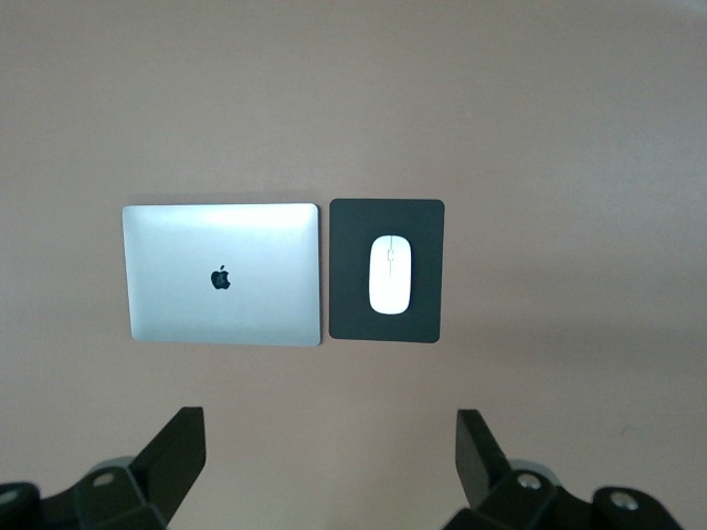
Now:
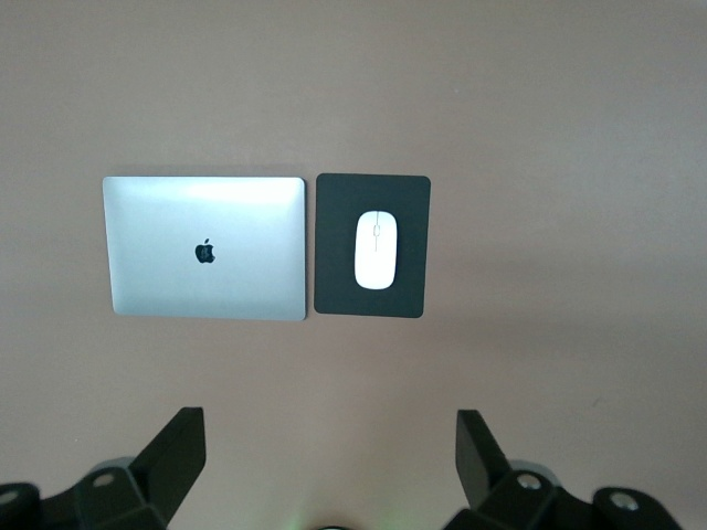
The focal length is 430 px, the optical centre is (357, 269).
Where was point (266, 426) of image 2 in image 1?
[282, 453]
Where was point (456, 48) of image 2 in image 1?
[468, 71]
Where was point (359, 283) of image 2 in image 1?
[374, 308]
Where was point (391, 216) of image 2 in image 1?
[405, 241]
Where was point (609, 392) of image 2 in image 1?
[637, 419]
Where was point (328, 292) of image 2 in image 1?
[343, 317]
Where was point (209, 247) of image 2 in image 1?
[224, 274]
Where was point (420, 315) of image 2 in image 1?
[436, 340]
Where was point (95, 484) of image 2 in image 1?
on the gripper
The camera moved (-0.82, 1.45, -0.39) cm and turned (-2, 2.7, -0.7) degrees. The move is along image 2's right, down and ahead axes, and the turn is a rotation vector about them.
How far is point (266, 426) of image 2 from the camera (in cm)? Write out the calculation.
In image 1: (282, 453)
Lens distortion: small
Without the rotation = (282, 453) rotated by (2, -2.7, 0.7) degrees = (260, 436)
Disparity in y = 436 - 426 = 10 px
Pixels from centre = 436 - 269 = 167 px
Depth = (focal length × move down - pixels from centre × move ahead) / disparity = (430 × 1.45 - 167 × (-0.39)) / 10 = (623.5 - (-65.13)) / 10 = 688.63 / 10 = 68.9 cm
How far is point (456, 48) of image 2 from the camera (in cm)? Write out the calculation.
In image 1: (468, 71)
Lens distortion: small
Without the rotation = (468, 71) rotated by (2, -2.7, 0.7) degrees = (451, 56)
Disparity in y = 56 - 48 = 8 px, too small to triangulate
Depth by eye ≈ 57.9 cm
